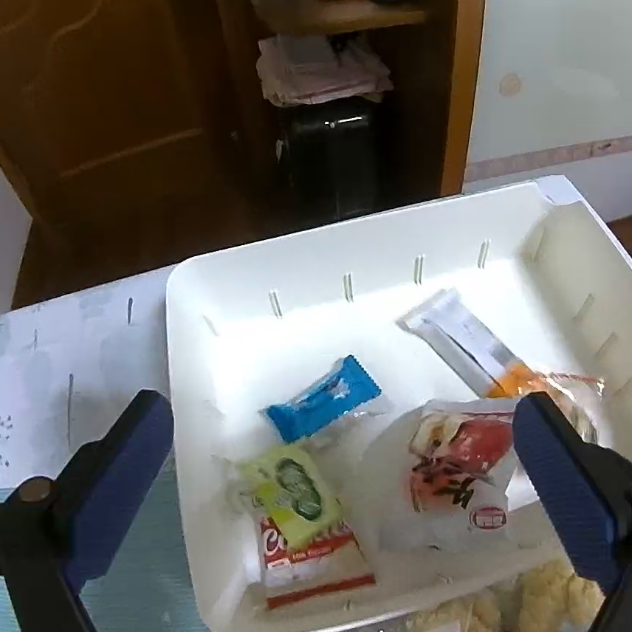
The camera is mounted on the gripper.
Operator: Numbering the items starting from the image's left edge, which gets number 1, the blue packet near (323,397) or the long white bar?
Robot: the blue packet
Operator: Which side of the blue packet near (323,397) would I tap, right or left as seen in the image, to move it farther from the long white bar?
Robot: right
